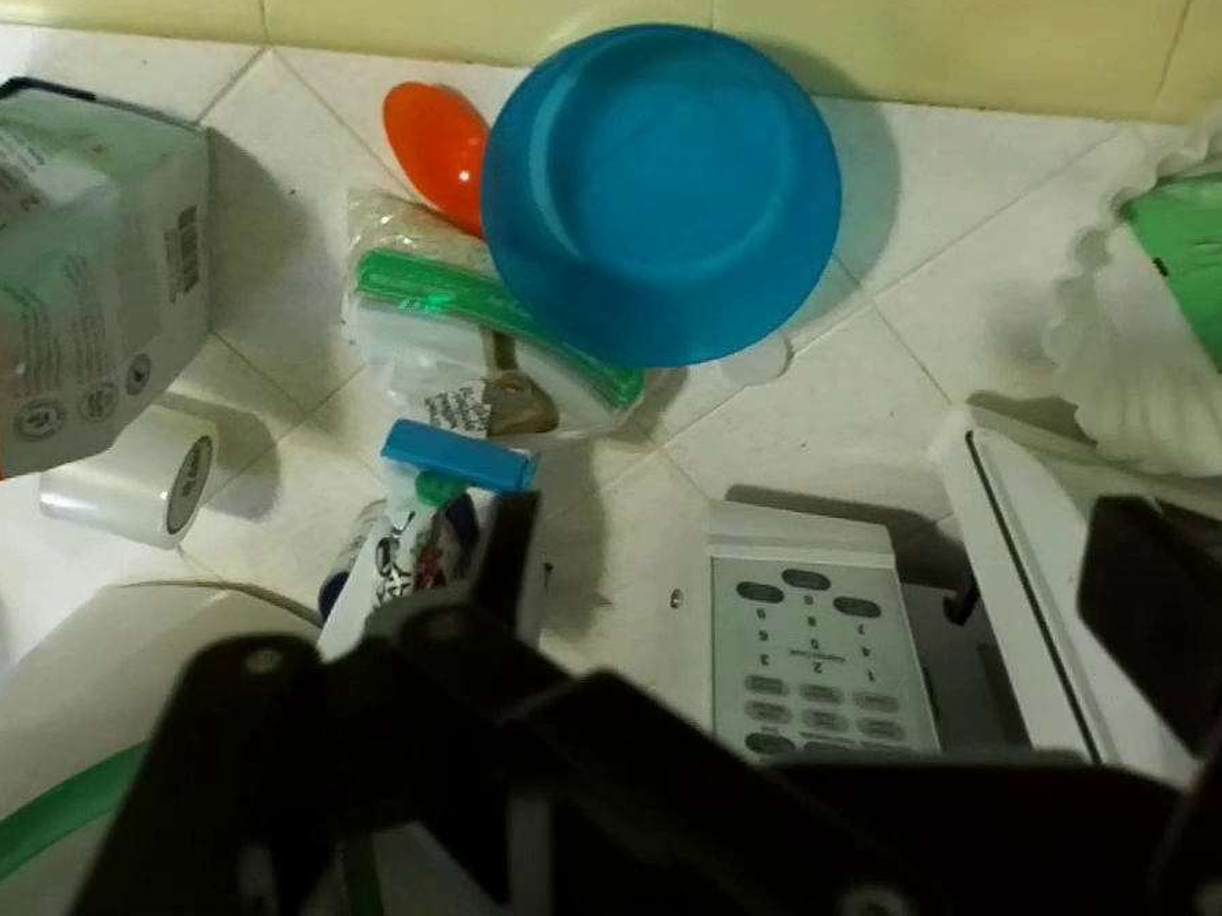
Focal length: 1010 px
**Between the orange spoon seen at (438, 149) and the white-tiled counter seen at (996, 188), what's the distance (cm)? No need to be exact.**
Roughly 20 centimetres in a straight line.

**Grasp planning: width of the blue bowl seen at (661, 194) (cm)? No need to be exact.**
I'd estimate 12 centimetres.

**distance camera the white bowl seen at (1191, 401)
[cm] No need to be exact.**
Estimated at 39 centimetres.

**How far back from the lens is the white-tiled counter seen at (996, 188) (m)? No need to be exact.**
I'd estimate 0.37 metres.

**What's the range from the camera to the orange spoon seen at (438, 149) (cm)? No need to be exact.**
It's roughly 36 centimetres from the lens.

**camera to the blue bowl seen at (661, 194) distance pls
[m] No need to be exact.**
It's about 0.38 metres away.

